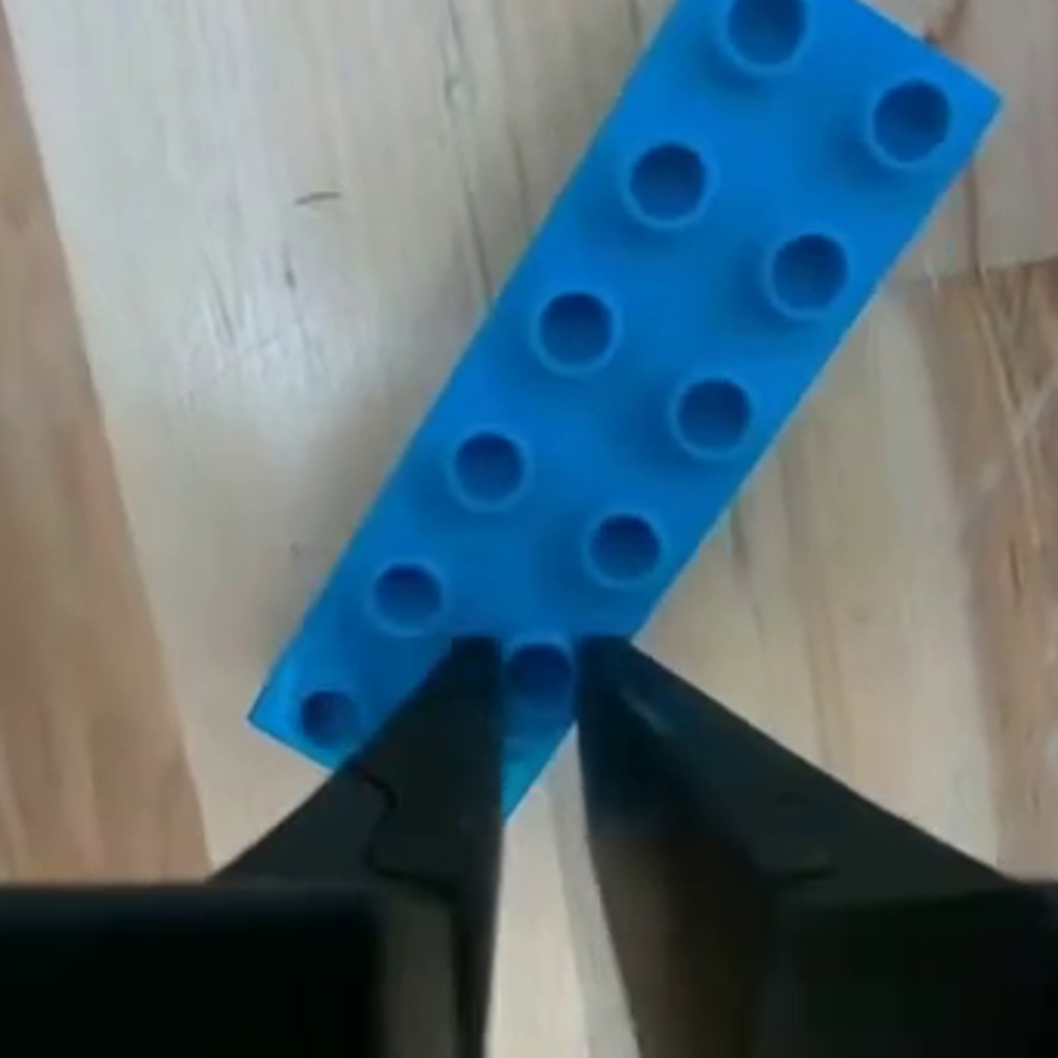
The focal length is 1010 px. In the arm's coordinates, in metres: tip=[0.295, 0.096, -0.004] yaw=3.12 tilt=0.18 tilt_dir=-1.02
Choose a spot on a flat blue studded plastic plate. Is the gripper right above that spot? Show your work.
Flat blue studded plastic plate: at (632, 440)
Where the gripper would land: (551, 657)
Error right in the image: about 0.007 m
Error up in the image: about 0.027 m
Image right, in the arm's axes = (cos(yaw), sin(yaw)) = (cos(3.12), sin(3.12)) = (-1.000, 0.022)
Image up, in the arm's axes = (-sin(yaw), cos(yaw)) = (-0.022, -1.000)
Move = error right * image right + error up * image up = 0.007 * (-1.000, 0.022) + 0.027 * (-0.022, -1.000) = (-0.008, -0.027) m
Goal = tip + move = (0.295, 0.096) + (-0.008, -0.027) = (0.287, 0.069) m
Distance to move = sqrt((-0.008)^2 + (-0.027)^2) = 0.028 m
Lined up (within 0.02 m)? 0.028 >= 0.02, so no
